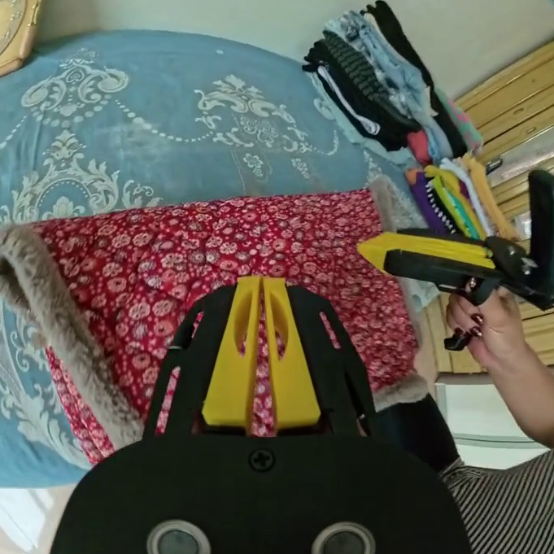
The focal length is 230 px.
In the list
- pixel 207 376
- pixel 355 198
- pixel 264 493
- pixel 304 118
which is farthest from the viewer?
pixel 304 118

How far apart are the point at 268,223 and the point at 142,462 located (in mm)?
314

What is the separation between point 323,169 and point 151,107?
0.44 meters

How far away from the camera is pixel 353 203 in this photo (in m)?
0.43

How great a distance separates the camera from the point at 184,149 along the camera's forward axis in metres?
0.38

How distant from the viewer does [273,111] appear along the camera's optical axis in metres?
0.55

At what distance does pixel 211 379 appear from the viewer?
69 millimetres

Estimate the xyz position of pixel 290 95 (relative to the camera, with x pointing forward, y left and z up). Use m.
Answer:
(0.618, -0.054, 0.594)

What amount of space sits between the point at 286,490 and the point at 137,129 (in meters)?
0.53

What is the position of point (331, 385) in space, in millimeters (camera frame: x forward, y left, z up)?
(70, -19, -36)

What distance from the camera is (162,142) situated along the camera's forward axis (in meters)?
0.36

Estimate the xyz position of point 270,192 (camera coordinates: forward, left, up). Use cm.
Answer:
(45.2, 1.2, 17.3)

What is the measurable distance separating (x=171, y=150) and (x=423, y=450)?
78.9 cm

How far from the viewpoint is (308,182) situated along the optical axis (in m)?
0.52

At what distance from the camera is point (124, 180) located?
1.019 feet

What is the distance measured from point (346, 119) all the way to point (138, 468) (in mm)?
924

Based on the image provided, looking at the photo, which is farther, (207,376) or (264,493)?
(207,376)

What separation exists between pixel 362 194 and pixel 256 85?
0.48 meters

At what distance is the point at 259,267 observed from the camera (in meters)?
0.30

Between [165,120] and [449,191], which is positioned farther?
[449,191]

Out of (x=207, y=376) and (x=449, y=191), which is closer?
(x=207, y=376)

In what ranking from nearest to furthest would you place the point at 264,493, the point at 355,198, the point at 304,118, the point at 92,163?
the point at 264,493, the point at 92,163, the point at 355,198, the point at 304,118

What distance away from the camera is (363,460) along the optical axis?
4.5 centimetres
